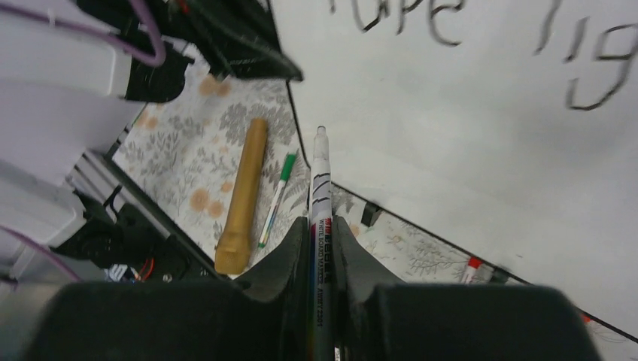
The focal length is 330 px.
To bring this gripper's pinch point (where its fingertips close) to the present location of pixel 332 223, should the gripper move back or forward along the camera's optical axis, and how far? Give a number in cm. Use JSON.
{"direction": "back", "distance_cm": 2.3}

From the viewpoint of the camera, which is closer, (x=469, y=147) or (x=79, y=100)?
(x=469, y=147)

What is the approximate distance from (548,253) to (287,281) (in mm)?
290

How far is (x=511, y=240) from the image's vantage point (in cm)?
29.6

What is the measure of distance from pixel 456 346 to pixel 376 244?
0.386 meters

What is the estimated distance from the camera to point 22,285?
2.087 feet

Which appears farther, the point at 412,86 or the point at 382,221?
the point at 382,221

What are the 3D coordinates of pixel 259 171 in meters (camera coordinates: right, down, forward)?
(-0.094, -0.020, 0.485)

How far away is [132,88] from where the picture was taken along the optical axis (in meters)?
0.352

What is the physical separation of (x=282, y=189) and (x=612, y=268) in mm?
364

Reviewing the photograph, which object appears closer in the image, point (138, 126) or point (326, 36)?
point (326, 36)

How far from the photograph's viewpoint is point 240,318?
3.1 centimetres

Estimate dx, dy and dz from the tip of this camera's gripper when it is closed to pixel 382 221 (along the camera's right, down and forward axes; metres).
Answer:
(0.077, 0.029, 0.261)

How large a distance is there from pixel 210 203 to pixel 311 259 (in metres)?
0.465

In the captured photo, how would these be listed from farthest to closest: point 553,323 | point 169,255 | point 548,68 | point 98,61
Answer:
point 169,255 > point 98,61 > point 548,68 > point 553,323

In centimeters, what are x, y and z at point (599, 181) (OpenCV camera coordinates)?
(17.8, -0.2, 20.7)

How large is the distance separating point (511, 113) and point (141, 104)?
2.473 ft

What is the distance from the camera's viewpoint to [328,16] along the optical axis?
0.817 ft

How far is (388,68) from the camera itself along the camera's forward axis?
24.8cm

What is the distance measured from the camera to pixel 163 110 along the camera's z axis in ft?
2.072

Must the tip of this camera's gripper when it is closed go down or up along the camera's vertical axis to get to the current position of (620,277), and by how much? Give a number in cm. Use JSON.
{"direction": "down", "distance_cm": 5.5}

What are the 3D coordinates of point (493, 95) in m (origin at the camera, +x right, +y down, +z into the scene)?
(0.112, -0.058, 0.211)

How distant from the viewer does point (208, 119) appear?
22.71 inches

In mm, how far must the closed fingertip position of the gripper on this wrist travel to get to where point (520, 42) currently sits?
152

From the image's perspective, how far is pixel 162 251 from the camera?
1.699 feet

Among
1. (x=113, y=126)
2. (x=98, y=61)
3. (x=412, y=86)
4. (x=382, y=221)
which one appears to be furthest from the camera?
(x=113, y=126)

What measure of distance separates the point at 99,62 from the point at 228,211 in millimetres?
235
